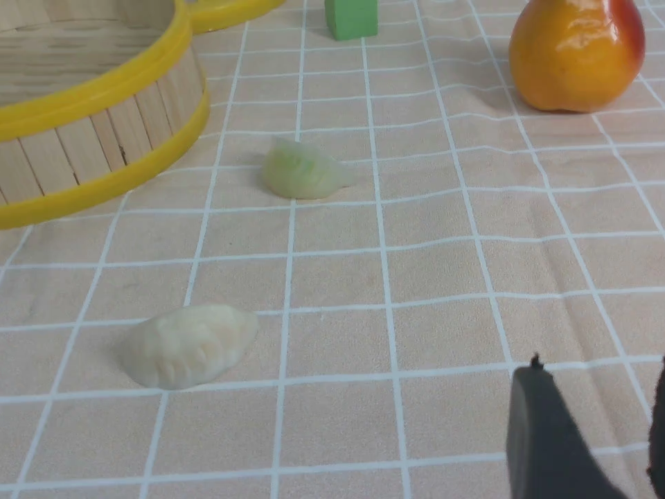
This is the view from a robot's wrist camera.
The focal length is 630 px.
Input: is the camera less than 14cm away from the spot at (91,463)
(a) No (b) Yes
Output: (a)
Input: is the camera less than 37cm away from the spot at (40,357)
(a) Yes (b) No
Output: (a)
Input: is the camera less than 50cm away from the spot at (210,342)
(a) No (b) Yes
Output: (b)
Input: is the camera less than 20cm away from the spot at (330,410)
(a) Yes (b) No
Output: (b)
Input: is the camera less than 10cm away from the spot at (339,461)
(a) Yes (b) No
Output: (b)
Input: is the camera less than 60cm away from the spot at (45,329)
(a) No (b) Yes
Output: (b)
